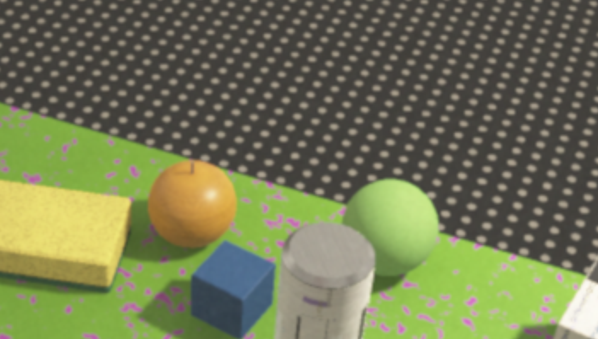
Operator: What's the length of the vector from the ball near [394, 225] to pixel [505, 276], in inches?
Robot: 4
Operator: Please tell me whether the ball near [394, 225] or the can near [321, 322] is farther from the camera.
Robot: ball
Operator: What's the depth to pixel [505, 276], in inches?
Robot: 35
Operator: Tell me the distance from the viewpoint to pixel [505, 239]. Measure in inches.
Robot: 77
